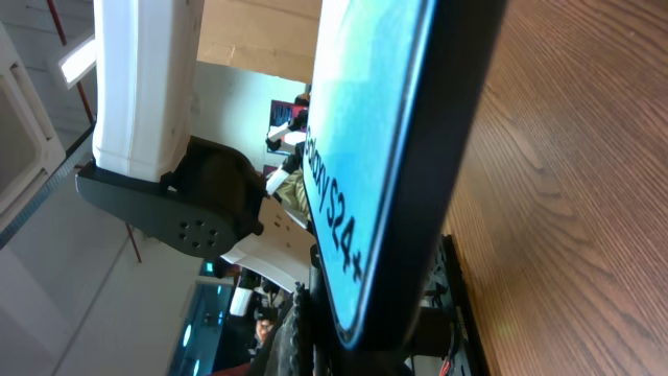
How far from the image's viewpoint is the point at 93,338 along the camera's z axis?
3.721 meters

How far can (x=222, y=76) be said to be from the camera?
351.0 cm

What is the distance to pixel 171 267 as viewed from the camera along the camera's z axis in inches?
175.84

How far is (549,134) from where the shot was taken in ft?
1.229

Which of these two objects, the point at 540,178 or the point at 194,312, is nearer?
the point at 540,178

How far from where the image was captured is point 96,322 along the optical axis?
380.9 cm

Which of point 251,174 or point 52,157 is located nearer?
point 251,174

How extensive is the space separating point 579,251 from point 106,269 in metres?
4.923

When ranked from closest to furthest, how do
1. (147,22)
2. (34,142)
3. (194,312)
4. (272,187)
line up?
1. (147,22)
2. (272,187)
3. (34,142)
4. (194,312)

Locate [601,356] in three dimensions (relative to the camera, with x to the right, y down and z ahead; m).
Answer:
(0.222, 0.140, 0.275)

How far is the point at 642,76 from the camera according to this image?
28.3 cm

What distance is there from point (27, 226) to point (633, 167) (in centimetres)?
397.3

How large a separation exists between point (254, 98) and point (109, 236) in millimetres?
2503

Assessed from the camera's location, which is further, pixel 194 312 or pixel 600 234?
pixel 194 312

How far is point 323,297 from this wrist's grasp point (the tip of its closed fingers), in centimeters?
1.4

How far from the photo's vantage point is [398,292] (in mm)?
41

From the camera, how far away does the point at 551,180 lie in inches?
14.17

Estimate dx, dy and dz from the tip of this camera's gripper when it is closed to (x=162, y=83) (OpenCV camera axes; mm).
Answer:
(-109, -102, 123)

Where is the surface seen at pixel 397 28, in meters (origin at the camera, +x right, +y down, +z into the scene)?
(0.008, -0.018, 0.040)

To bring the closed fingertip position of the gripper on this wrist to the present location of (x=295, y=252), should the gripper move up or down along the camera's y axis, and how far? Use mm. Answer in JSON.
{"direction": "down", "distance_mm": 29}

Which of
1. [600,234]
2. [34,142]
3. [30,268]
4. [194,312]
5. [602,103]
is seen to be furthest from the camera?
[194,312]

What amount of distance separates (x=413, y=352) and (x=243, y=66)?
0.666m

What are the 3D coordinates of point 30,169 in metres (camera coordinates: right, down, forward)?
(-2.282, -0.126, 2.553)

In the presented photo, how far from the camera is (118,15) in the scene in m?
0.196

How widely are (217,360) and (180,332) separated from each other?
0.598 m

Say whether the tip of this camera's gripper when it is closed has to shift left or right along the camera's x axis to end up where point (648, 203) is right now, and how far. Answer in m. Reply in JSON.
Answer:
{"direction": "right", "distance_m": 0.247}

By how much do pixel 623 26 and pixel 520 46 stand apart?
0.152m
